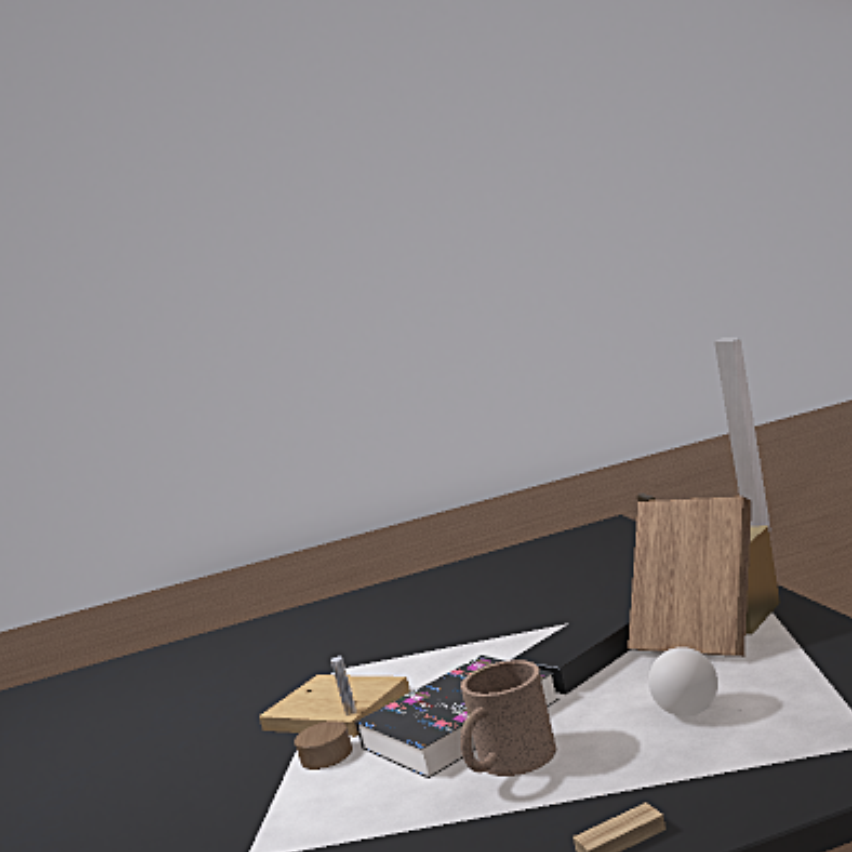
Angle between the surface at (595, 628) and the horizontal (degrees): 1
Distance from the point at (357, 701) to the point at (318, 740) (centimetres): 11
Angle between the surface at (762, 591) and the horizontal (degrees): 90
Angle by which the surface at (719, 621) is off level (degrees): 60
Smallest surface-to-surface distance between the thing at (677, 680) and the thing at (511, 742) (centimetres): 10
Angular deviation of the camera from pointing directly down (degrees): 83
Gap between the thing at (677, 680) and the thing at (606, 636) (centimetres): 12
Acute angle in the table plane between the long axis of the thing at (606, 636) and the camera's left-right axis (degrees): 42
